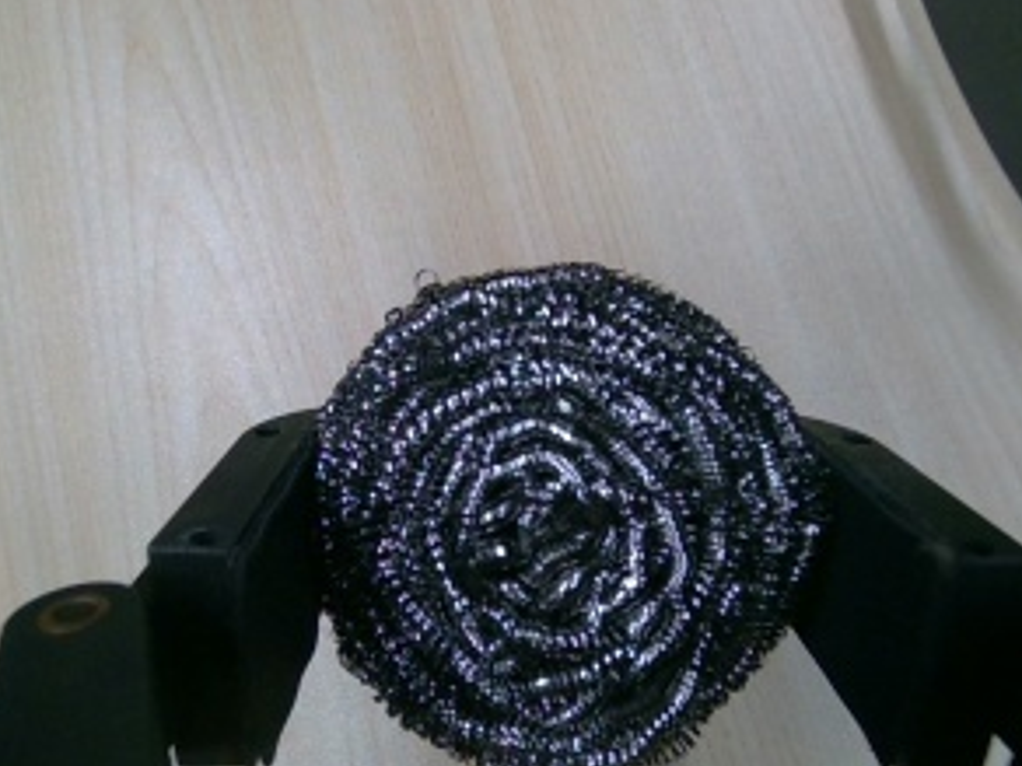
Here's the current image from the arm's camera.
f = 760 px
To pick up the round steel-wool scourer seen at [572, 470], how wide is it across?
4.7 cm.
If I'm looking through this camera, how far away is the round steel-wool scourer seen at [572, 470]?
6.7 cm.
